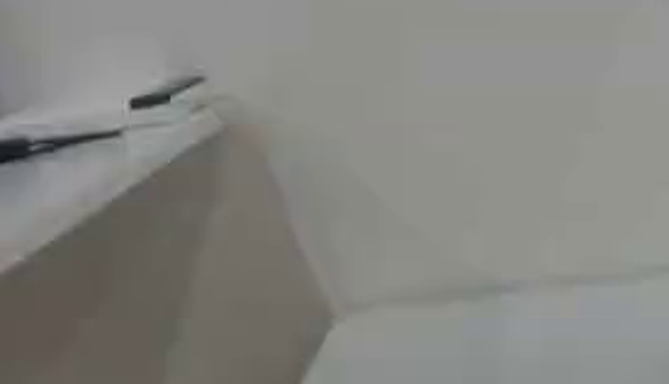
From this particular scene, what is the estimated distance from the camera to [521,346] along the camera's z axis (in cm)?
60.1

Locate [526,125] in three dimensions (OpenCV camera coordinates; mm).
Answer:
(162, -56, 659)

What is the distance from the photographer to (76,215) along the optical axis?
18.82 inches

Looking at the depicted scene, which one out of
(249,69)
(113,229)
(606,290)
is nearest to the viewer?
(606,290)

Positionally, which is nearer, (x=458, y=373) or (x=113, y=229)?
(x=458, y=373)

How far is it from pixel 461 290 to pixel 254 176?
0.696 ft

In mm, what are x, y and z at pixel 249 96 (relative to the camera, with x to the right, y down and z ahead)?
(-70, -82, 717)

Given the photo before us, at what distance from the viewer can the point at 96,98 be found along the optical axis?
0.73 metres

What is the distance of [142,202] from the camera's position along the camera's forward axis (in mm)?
768

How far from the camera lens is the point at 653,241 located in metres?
0.66

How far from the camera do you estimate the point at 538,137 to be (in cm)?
65.9

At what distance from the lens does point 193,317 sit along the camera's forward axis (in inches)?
31.47

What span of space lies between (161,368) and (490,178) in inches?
15.16

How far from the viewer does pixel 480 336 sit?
2.080ft

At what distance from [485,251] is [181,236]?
284 mm

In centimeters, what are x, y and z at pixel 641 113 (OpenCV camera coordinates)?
(25.1, -6.5, 63.0)

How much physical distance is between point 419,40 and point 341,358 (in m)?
0.27

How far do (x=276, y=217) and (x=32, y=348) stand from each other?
301 mm

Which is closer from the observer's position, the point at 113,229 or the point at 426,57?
the point at 426,57

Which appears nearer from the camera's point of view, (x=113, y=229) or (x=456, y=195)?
(x=456, y=195)

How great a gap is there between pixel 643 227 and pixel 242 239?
362 mm

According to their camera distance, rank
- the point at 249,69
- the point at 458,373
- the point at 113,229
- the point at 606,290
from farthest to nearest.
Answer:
the point at 113,229 → the point at 249,69 → the point at 606,290 → the point at 458,373

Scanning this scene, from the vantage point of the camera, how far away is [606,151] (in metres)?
0.65
